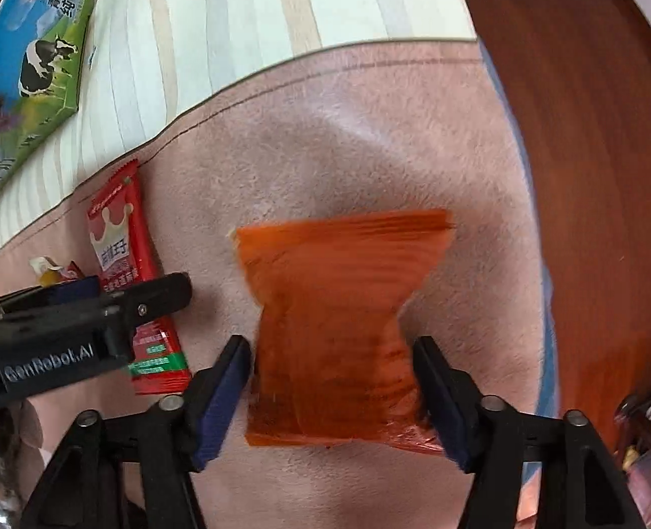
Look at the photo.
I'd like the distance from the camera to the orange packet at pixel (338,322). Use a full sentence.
Relative to the camera, the orange packet at pixel (338,322) sits at a depth of 0.104 meters.
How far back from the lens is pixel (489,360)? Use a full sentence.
From the viewpoint of this photo, pixel (489,360) is 0.118 meters away.
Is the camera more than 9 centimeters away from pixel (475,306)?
yes
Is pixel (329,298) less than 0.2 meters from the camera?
yes
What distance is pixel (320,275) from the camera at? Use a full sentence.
From where the picture was taken, pixel (320,275) is about 0.108 meters away.
